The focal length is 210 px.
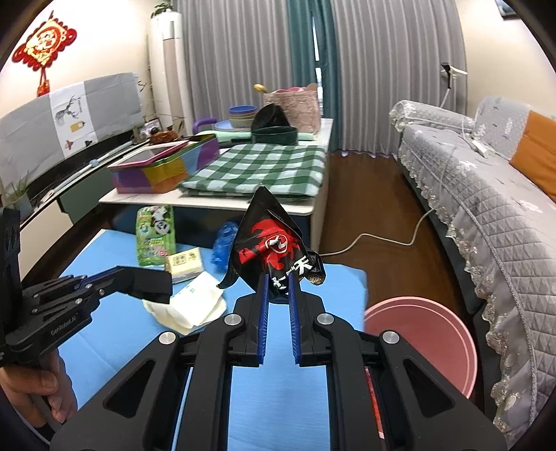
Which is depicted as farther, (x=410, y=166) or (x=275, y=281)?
(x=410, y=166)

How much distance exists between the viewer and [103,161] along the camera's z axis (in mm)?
1077

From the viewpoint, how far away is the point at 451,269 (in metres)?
0.635

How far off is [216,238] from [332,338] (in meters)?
0.341

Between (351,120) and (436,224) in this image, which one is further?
(351,120)

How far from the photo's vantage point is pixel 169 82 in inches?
56.75

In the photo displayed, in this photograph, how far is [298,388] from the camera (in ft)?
0.627

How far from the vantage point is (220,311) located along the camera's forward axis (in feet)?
0.910

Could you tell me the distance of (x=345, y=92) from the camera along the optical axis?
1.582 metres

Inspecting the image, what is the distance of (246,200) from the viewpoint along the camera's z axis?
34.3cm

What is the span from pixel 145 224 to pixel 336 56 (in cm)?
200.0

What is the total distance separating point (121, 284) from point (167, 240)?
227 mm

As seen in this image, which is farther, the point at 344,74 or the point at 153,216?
the point at 344,74

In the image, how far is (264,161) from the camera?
0.463m

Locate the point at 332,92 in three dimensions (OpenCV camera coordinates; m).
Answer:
(0.488, -1.222, 1.599)

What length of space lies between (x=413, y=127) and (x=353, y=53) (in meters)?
0.969

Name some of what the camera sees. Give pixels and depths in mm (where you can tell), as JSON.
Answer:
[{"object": "grey sofa", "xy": [486, 214]}, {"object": "pink bin", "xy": [422, 338], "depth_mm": 302}, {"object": "white cable", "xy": [381, 238]}, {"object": "blue table", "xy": [305, 399], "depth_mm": 178}]

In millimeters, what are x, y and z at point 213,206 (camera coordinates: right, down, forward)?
(-107, -36, 341)
